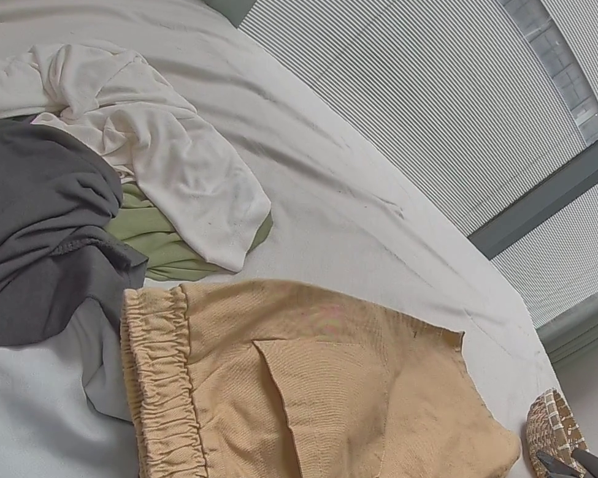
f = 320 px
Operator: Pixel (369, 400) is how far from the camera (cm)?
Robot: It's roughly 23.0 cm from the lens.
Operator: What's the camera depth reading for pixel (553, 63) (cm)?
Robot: Looks like 93.4 cm.
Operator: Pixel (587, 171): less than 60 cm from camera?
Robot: No.
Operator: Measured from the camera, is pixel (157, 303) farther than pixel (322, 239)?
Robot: No.
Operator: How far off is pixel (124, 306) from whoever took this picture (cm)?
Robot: Pixel (124, 306) sits about 16.4 cm away.
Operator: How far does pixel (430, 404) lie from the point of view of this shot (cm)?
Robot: I'd estimate 32.4 cm.
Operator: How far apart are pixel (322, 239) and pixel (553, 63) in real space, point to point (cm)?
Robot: Estimated: 124.3 cm.
